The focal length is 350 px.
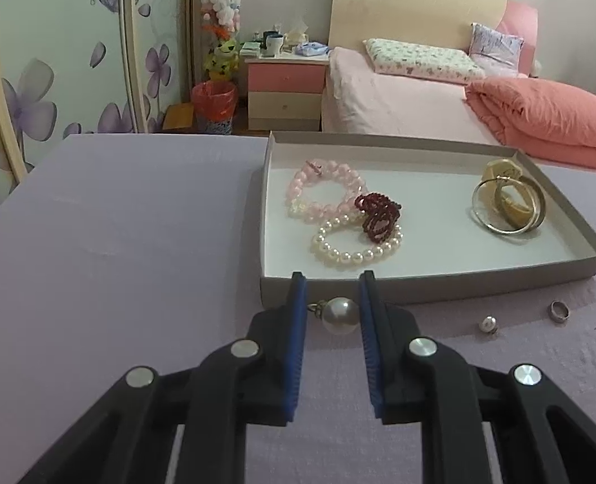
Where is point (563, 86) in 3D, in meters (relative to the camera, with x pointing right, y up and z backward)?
(1.132, 0.638, -1.050)

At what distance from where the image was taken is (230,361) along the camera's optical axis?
76 millimetres

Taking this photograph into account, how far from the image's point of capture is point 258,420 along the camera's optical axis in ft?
0.225

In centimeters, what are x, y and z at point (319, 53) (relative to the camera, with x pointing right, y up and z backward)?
(10.2, 105.7, -174.1)

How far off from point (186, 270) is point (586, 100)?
5.205ft

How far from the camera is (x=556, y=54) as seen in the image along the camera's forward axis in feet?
5.878

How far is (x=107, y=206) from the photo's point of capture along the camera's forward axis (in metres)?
0.311

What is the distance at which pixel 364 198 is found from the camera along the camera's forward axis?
314 millimetres

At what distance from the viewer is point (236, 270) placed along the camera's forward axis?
0.871ft

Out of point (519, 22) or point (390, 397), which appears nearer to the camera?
point (390, 397)

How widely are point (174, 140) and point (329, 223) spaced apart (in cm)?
24.4

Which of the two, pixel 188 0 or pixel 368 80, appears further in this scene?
pixel 188 0

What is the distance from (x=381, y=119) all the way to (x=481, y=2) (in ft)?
4.666

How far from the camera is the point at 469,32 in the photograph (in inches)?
68.13

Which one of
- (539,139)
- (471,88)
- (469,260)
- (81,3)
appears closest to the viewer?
(469,260)

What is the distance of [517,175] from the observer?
13.12 inches

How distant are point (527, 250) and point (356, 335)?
0.199 meters
